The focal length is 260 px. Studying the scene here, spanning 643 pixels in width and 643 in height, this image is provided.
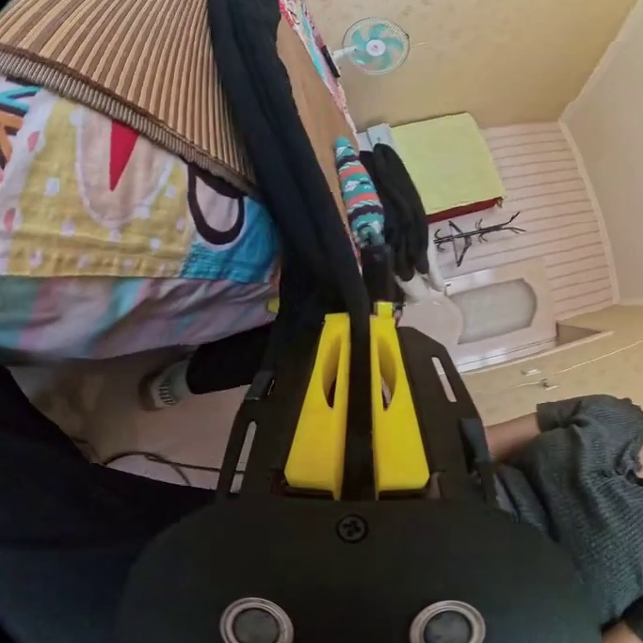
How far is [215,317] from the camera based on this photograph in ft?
1.177

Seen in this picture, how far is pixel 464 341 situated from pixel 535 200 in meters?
1.725

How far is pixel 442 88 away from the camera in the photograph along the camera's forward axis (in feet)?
5.151

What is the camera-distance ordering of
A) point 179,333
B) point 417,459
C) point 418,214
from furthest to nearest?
1. point 418,214
2. point 179,333
3. point 417,459

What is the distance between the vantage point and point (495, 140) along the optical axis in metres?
2.018

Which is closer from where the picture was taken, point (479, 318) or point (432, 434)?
point (432, 434)

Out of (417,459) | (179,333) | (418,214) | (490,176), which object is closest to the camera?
(417,459)

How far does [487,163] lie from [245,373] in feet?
8.582

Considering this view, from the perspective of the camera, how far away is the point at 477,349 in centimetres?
252.2

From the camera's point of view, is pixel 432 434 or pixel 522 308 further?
pixel 522 308

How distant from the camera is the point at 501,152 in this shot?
79.52 inches

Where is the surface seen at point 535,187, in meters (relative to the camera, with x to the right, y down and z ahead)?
(2.176, -1.433, 1.957)

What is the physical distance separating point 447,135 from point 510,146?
0.838 meters

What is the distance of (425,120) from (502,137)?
3.065 feet

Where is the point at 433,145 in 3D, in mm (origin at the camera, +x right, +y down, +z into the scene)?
(987, -1659, 1996)

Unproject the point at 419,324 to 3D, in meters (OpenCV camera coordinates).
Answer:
(1.024, 0.027, 2.641)

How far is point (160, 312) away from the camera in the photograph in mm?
246

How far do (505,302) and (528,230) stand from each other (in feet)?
2.680

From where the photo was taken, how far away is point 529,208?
6.623ft

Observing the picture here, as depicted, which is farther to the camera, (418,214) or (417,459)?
(418,214)

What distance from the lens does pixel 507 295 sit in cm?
230.1

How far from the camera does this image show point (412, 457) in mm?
63

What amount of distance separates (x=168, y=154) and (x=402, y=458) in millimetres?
220
